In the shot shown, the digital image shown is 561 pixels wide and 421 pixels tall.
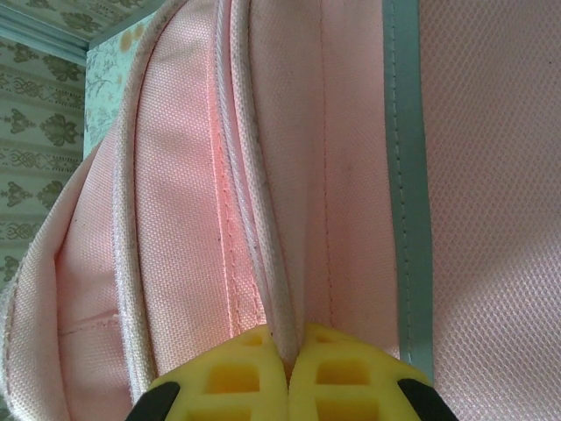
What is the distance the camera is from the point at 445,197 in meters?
0.09

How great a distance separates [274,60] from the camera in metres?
0.08

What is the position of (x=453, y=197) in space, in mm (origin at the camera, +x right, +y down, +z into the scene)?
(47, -3, 94)

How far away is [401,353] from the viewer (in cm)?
9.5

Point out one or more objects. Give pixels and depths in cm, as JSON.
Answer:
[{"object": "grey trim strip", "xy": [403, 175], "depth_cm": 9.5}]

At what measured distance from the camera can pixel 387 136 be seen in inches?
3.77

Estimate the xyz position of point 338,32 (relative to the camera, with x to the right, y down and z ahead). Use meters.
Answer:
(0.016, -0.051, 0.098)

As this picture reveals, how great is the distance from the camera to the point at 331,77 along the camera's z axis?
9.8 centimetres

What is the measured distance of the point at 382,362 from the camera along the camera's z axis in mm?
68

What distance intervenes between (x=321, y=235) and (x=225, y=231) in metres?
0.03

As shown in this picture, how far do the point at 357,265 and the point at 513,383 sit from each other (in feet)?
0.17

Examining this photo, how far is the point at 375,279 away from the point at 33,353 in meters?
0.11

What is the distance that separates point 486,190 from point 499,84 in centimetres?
3.0

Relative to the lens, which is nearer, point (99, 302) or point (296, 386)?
point (296, 386)

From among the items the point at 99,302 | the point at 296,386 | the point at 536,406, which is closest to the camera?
the point at 296,386

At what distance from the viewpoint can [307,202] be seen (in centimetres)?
8.9

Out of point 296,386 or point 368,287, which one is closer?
point 296,386

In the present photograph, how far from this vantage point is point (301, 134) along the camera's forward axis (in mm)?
88
